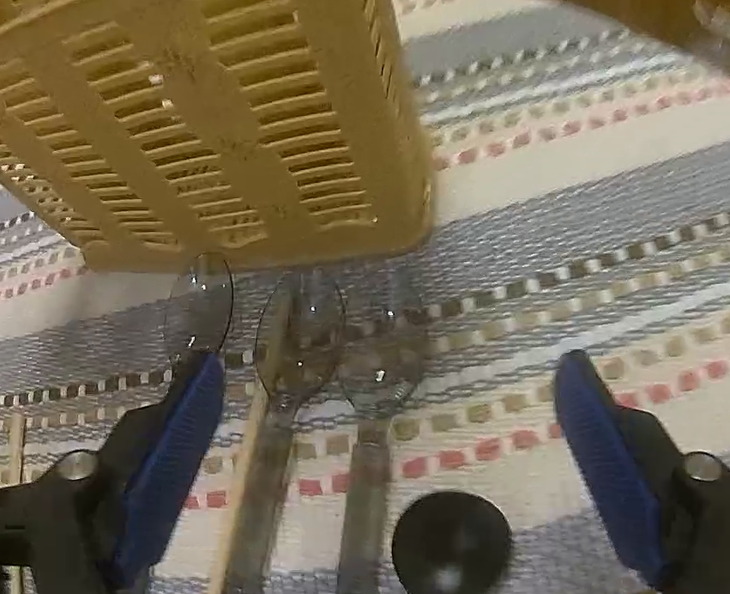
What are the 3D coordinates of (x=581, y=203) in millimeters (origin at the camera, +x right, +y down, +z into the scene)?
(93, -39, 212)

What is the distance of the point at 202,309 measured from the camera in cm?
23.5

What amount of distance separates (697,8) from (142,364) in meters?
1.200

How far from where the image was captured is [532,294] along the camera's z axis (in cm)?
20.1

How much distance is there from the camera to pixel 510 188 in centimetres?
22.4

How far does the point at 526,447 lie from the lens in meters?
0.178

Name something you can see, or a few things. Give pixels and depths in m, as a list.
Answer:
- black spoon (452,546): 0.154 m

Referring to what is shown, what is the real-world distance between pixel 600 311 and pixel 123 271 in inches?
8.96

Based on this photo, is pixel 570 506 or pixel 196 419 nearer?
pixel 196 419

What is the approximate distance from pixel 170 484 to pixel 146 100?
0.112 meters

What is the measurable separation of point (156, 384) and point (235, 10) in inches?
6.64

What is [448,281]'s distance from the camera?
0.213 metres

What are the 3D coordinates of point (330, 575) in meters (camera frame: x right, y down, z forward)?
(-0.013, 0.102, 0.174)

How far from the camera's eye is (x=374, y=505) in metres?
0.182

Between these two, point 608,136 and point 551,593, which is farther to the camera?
point 608,136

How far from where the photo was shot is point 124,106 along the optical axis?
0.144m

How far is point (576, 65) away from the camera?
0.804 feet

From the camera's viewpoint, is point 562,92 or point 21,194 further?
point 562,92
